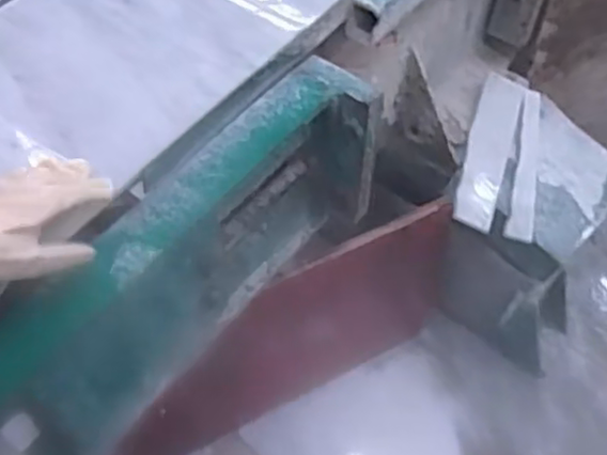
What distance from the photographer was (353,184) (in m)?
0.909

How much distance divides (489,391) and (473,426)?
7.6 cm

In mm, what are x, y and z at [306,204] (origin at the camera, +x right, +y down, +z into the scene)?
(3, -30, 939)

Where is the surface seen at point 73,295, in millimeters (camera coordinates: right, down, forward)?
(-217, 64, 670)

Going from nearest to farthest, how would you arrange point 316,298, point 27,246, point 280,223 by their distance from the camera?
point 27,246, point 280,223, point 316,298

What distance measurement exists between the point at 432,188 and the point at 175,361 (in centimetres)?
57.9

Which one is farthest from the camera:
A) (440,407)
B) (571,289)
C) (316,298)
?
(571,289)

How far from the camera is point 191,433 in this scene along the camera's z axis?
4.081ft

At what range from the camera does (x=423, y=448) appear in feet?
4.142

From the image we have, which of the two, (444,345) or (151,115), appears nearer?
(151,115)

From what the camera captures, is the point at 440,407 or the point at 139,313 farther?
the point at 440,407

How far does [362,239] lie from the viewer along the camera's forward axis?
3.537ft

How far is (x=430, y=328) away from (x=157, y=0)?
2.771ft

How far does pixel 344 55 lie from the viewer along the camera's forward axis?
99.2 cm

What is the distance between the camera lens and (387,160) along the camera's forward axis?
4.019 ft

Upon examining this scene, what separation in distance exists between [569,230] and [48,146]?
31.84 inches

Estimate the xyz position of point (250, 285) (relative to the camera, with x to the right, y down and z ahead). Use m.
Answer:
(-0.068, 0.074, 0.915)

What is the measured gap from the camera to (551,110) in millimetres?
1268

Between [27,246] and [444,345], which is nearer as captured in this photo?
[27,246]

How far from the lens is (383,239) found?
1092 millimetres

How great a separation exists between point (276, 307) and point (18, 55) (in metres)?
0.536

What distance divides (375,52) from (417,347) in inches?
24.43

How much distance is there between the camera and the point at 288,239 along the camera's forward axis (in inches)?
37.23
